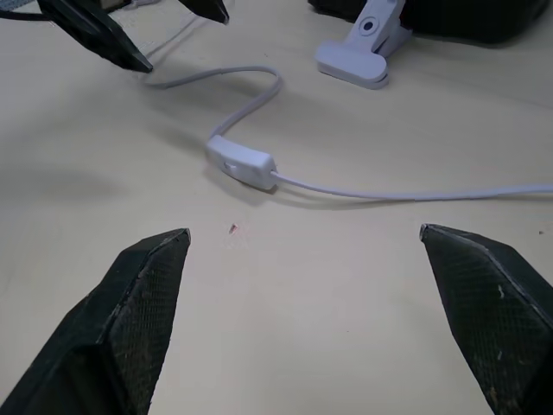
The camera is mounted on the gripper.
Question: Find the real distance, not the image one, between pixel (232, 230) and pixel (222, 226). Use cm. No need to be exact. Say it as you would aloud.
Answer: One centimetre.

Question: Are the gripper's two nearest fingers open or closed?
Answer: They are open, with a wide gap between them.

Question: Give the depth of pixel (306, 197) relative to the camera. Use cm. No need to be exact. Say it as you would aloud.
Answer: Twenty-four centimetres.

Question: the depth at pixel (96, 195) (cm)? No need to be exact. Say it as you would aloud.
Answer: Twenty-seven centimetres.

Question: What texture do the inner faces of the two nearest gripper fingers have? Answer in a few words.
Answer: A fine, grid-like texture

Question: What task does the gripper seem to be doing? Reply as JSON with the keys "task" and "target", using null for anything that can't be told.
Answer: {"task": "possibly reaching toward an inline switch on a cord", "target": "white inline switch"}

